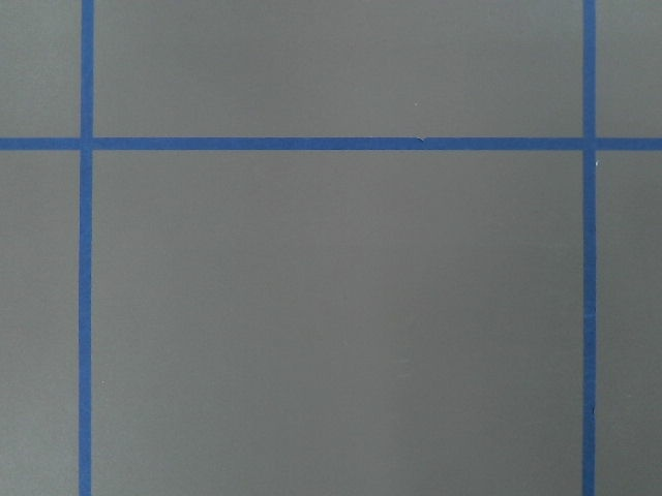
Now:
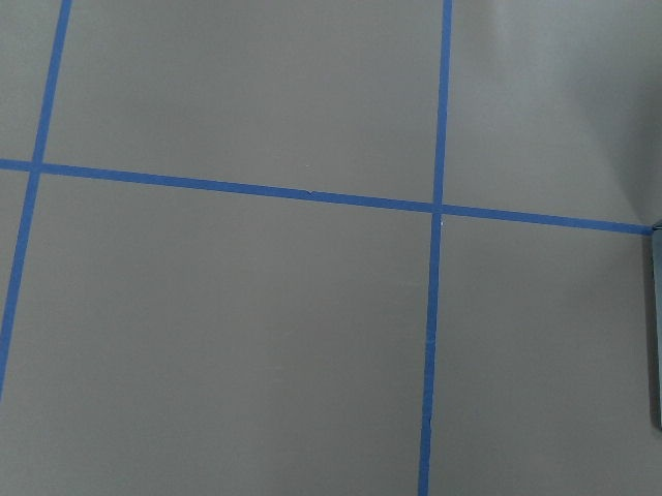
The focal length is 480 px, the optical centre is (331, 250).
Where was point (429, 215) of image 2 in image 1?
[579, 154]
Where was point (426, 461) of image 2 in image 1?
[591, 458]
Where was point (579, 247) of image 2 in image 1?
out of view
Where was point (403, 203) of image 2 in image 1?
[545, 141]
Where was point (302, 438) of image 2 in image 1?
[439, 440]
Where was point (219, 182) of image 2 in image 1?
[308, 138]
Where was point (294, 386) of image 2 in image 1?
[424, 381]
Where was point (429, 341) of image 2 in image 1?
[588, 315]
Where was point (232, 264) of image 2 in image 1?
[334, 240]
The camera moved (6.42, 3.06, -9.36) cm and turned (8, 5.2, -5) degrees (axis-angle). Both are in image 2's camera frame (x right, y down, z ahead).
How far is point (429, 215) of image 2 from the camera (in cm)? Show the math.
Match in image 1: (579, 154)
Lens distortion: small
With the camera's turn undone = (579, 154) rotated by (-8, -5.2, 5) degrees = (527, 243)
Disparity in x = 527 - 429 = 98 px
Pixels from centre = 527 - 331 = 196 px
Depth = (focal length · move right - pixels from centre · move ahead) / disparity = (480 · 6.42 - 196 · (-9.36)) / 98 = (3081.6 - (-1834.56)) / 98 = 4916.16 / 98 = 50.2 cm
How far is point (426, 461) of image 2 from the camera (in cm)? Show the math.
Match in image 1: (591, 458)
Lens distortion: small
With the camera's turn undone = (591, 458) rotated by (-8, -5.2, 5) degrees = (532, 553)
Disparity in x = 532 - 426 = 106 px
Pixels from centre = 532 - 331 = 201 px
Depth = (focal length · move right - pixels from centre · move ahead) / disparity = (480 · 6.42 - 201 · (-9.36)) / 106 = (3081.6 - (-1881.36)) / 106 = 4962.96 / 106 = 46.8 cm
